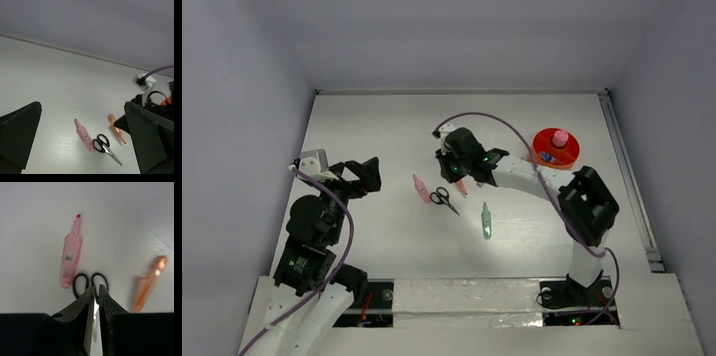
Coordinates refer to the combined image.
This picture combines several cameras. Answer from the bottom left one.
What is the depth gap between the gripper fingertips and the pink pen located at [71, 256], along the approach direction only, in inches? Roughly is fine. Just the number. 3
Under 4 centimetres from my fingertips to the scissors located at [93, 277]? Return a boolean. False
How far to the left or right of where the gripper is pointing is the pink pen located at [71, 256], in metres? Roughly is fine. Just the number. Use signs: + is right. -0.04
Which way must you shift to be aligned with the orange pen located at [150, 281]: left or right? right
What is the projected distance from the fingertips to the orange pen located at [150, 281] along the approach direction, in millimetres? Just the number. 35
